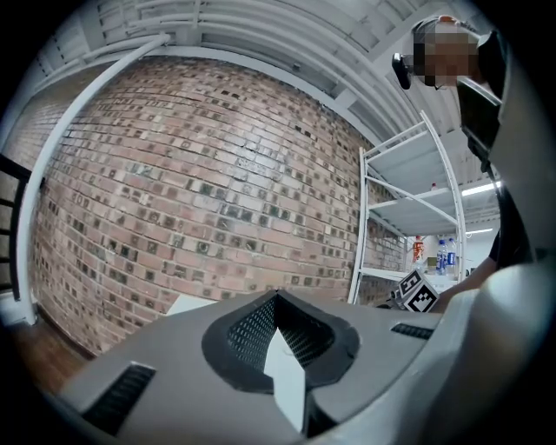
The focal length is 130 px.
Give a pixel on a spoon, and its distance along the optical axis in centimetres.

Spoon not visible

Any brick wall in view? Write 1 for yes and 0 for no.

1

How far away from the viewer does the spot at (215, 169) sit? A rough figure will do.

56 centimetres

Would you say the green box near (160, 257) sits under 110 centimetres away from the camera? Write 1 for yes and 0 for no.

Not in the image

